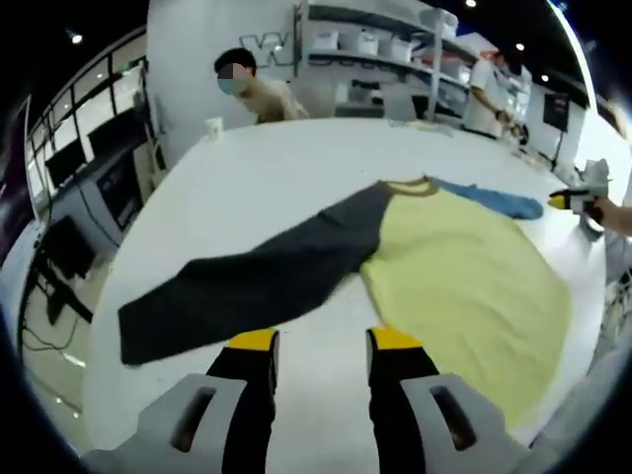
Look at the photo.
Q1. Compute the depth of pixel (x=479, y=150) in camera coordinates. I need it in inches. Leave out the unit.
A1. 27.4

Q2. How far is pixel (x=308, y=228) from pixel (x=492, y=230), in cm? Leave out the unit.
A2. 32.0

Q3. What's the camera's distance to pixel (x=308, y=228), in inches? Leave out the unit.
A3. 11.0

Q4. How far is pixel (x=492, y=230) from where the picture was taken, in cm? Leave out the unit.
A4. 28.1

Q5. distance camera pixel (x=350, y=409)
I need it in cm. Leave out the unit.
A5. 12.6

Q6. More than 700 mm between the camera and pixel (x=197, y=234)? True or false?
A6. False.

